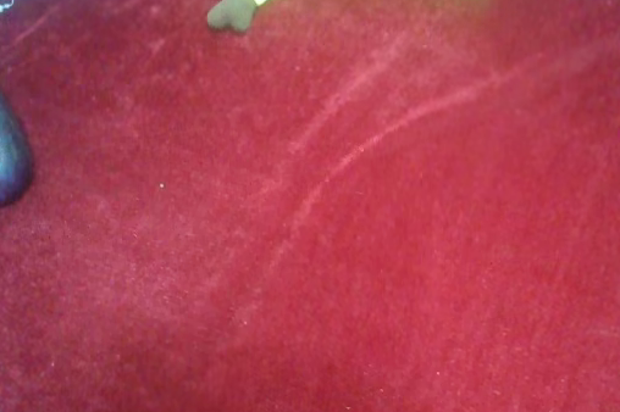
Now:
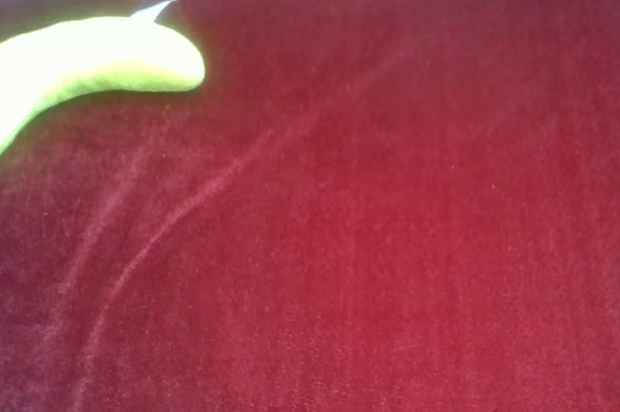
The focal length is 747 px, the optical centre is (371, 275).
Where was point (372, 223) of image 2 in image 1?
[616, 190]
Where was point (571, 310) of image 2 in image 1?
out of view
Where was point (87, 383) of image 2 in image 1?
[288, 246]
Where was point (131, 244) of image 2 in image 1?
[366, 126]
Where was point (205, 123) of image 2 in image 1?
[477, 26]
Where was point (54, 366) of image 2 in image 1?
[263, 219]
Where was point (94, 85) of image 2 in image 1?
out of view
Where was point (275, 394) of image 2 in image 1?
[457, 327]
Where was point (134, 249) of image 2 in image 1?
[368, 132]
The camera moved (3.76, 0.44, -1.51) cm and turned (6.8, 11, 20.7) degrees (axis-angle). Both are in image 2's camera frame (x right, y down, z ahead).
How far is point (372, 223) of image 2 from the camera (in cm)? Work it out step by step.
Match in image 1: (616, 190)
Lens distortion: small
Corrected for the turn = (616, 190) rotated by (-6.8, -11, -20.7) degrees = (438, 227)
Disparity in x = 438 - 372 = 66 px
Pixels from centre = 438 - 371 = 67 px
Depth = (focal length * move right - pixels from centre * move ahead) / disparity = (747 * 3.76 - 67 * (-1.51)) / 66 = (2808.72 - (-101.17)) / 66 = 2909.89 / 66 = 44.1 cm
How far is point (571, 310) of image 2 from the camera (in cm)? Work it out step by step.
Match in image 1: out of view, so can't triangulate
Depth by eye ~ 40.4 cm
